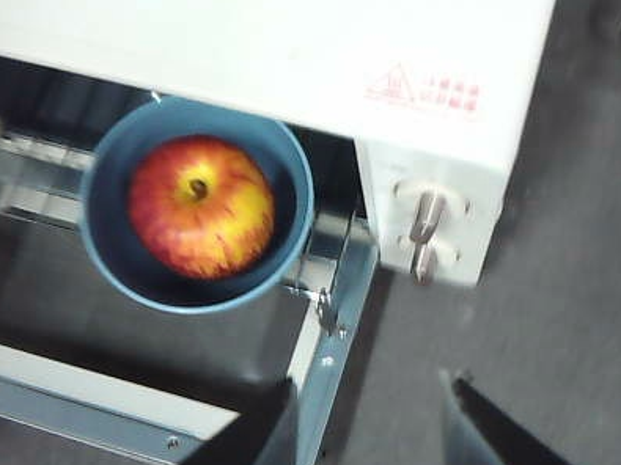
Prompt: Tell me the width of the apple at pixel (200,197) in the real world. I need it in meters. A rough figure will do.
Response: 0.08 m

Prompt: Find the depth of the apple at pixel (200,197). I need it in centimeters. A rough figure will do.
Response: 35 cm

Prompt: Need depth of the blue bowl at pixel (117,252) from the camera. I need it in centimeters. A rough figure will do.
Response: 37 cm

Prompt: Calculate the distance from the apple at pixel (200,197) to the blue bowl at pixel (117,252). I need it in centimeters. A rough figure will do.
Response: 5 cm

